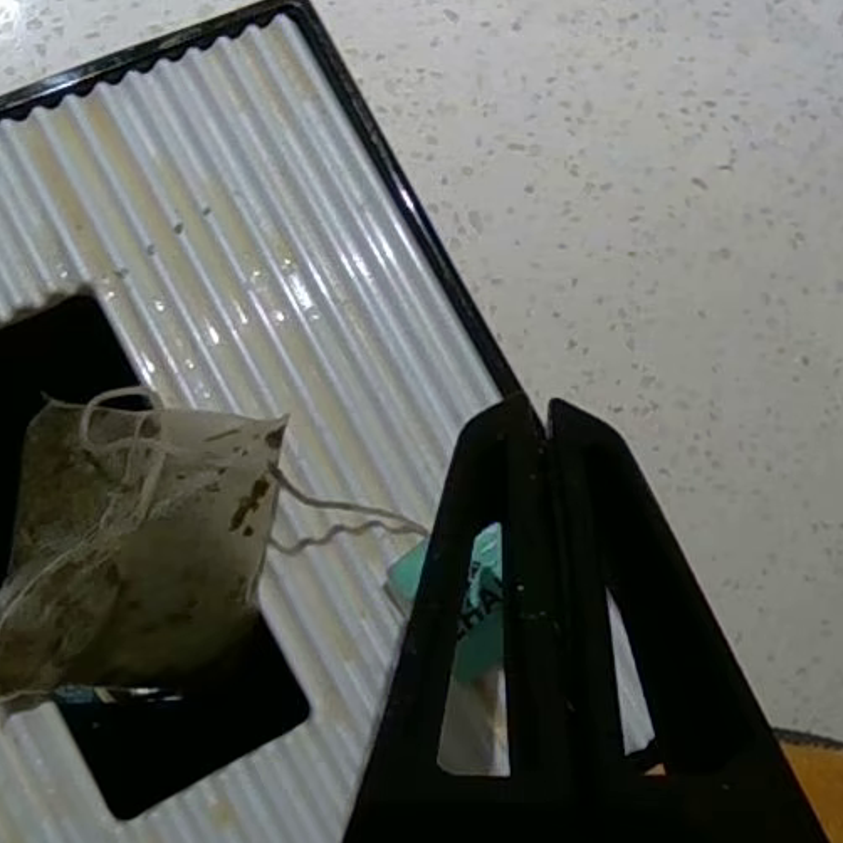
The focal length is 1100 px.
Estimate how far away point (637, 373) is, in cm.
33.6
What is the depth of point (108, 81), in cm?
16.7
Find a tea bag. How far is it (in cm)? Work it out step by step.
Pixel: (135, 548)
Opposite edges: (113, 692), (164, 406)
Size in the image = √((164 − 113)² + (692 − 406)²) = 291 px
Real size ≈ 3.9 cm
Depth = focal length × real size / size in the image = 1100 × 3.9 / 291 = 14.7 cm
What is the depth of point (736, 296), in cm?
34.8
